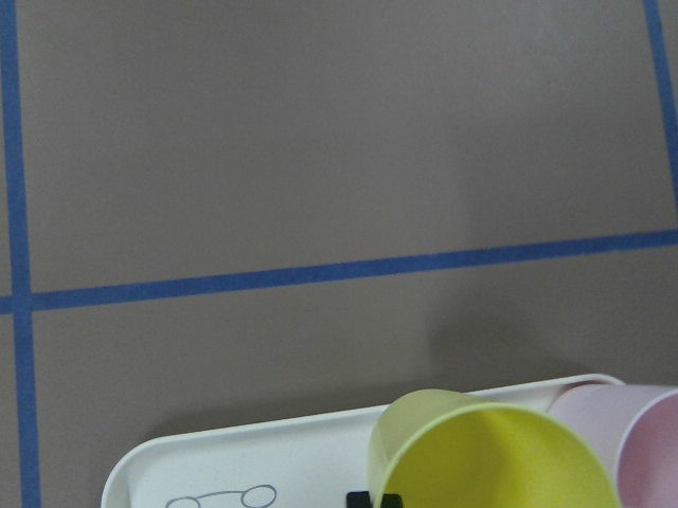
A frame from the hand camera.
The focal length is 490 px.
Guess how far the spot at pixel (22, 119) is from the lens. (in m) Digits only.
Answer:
0.280
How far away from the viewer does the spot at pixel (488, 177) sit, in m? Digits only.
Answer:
0.301
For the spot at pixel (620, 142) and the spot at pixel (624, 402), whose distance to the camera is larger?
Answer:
spot at pixel (620, 142)
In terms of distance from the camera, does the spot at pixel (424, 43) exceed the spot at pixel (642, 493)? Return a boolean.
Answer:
true
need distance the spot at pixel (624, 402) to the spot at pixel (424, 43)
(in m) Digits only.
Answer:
0.229
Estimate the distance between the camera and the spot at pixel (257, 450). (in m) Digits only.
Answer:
0.273
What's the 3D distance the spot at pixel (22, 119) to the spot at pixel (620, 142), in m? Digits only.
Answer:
0.360
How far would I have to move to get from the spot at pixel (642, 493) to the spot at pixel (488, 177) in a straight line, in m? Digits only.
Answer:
0.192
